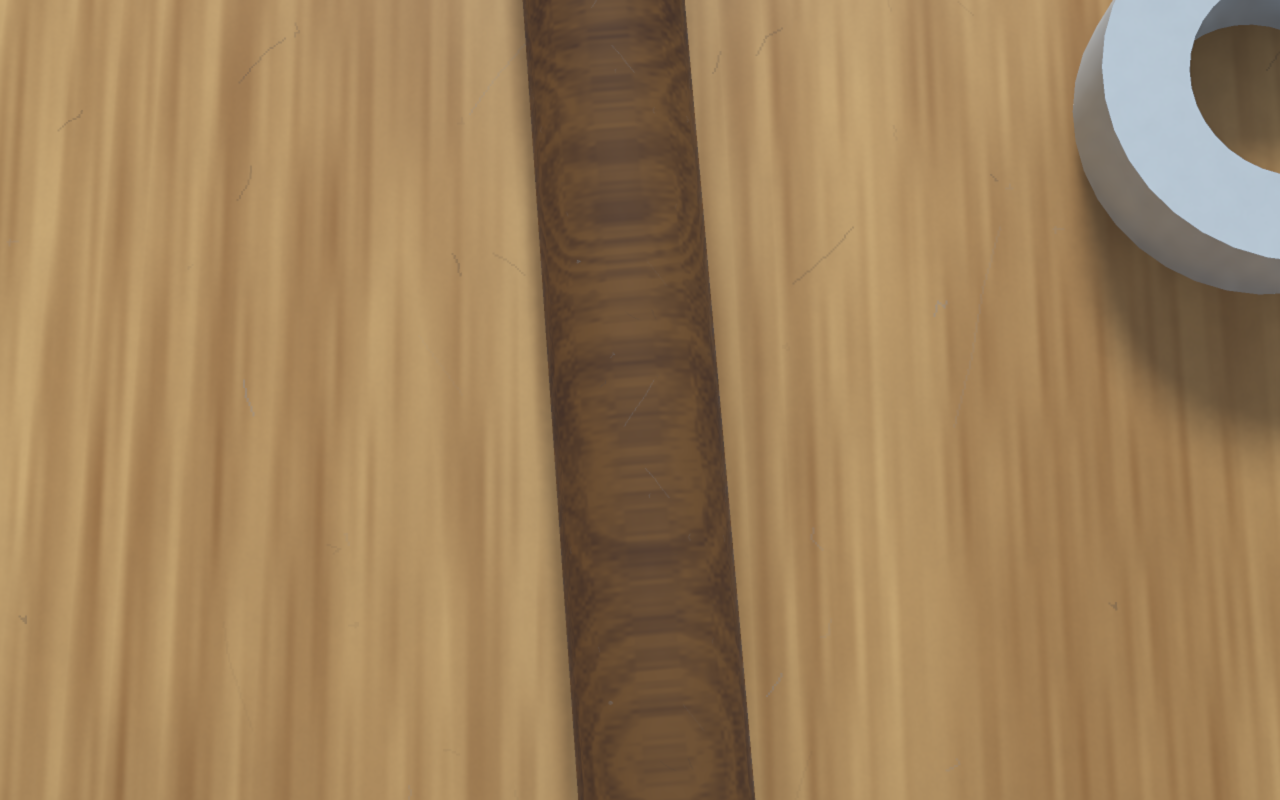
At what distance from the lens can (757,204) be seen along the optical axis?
0.287m

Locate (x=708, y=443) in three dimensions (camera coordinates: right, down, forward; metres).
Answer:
(0.010, 0.006, 0.259)

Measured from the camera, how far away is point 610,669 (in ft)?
0.817

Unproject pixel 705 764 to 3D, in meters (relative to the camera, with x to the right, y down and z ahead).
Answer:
(0.009, 0.050, 0.246)

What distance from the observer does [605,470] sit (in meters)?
0.254

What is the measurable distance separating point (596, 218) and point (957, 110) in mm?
67

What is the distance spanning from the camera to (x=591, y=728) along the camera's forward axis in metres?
0.251

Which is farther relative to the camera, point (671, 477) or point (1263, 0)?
point (1263, 0)

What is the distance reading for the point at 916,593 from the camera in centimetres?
27.5

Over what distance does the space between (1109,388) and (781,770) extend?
0.078 metres

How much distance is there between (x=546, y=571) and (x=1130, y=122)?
11.1 cm

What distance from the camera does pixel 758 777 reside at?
0.884ft

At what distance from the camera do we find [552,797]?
0.269 m

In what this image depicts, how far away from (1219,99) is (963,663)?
0.328 ft

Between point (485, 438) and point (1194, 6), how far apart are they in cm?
12.6

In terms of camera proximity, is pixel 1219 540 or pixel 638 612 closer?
pixel 638 612

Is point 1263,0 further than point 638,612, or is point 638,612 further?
point 1263,0

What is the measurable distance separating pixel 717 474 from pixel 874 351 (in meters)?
0.039

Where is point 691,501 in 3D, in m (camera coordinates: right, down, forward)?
(0.007, 0.014, 0.254)

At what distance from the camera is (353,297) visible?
0.932 ft

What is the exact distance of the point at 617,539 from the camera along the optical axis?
25.2 centimetres
